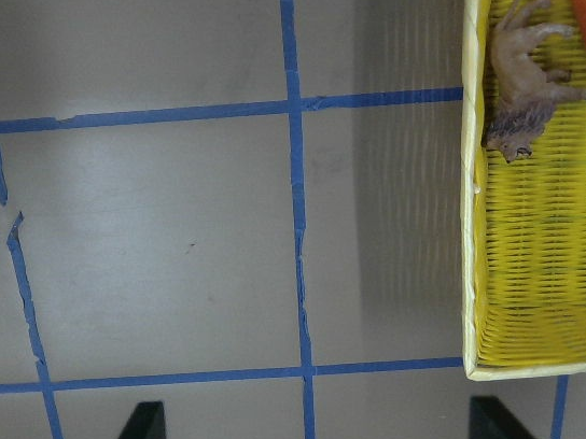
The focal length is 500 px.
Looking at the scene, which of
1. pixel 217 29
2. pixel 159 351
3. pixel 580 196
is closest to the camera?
pixel 217 29

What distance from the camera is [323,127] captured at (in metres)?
0.399

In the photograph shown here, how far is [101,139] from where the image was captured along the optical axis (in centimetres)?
39.6

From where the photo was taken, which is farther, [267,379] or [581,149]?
[267,379]

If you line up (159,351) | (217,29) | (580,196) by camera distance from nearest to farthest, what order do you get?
(217,29) → (580,196) → (159,351)

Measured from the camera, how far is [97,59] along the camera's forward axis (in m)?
0.381

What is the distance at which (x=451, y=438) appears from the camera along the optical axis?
1.575ft

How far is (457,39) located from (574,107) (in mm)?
106

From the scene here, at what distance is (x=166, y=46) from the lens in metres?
0.380

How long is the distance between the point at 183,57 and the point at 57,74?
0.099 metres

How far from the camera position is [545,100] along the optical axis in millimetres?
358

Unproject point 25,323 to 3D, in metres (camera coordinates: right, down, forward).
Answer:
(-0.239, 0.093, 0.437)

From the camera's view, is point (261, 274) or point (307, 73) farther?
point (261, 274)

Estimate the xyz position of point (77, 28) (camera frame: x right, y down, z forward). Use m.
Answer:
(-0.163, -0.144, 0.374)

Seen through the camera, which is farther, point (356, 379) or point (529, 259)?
point (356, 379)

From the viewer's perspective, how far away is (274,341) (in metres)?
0.448

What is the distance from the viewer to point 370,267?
1.416 ft

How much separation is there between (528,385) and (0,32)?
1.765ft

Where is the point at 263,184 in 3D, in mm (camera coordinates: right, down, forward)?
(-24, -29, 410)

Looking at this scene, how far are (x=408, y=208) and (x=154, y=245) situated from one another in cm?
21.6

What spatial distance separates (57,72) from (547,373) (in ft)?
1.424

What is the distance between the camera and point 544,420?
47.7cm

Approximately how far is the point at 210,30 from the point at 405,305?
0.912 feet
